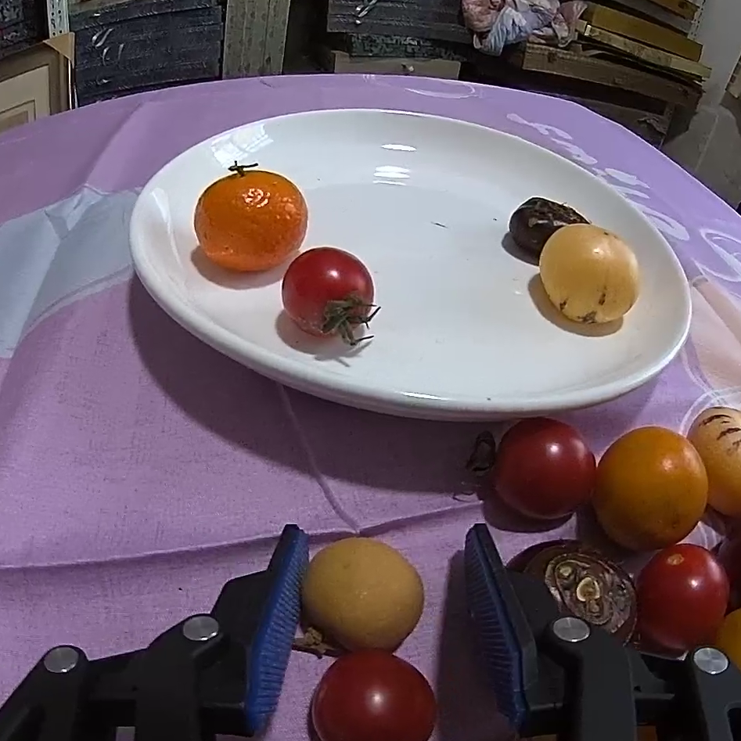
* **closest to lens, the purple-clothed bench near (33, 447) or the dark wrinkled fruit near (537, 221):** the purple-clothed bench
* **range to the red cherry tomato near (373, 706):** 8.7 cm
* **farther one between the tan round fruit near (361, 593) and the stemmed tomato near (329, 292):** the stemmed tomato
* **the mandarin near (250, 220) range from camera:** 16.7 cm
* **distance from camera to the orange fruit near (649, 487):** 11.8 cm
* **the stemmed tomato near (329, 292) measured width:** 3.3 cm
